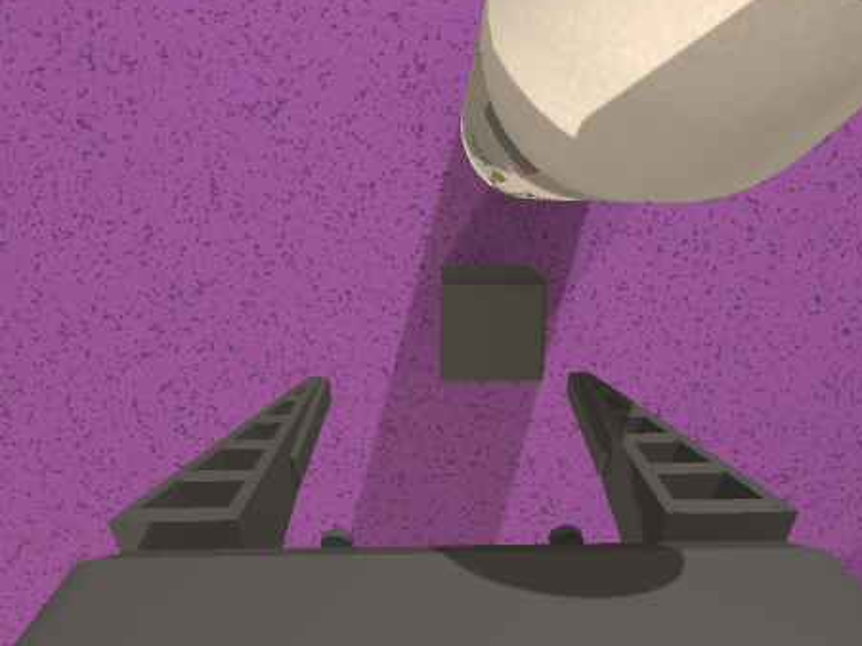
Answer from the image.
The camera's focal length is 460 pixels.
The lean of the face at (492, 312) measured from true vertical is 90 deg.
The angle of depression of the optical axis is 74 deg.
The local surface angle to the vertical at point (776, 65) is 24 deg.
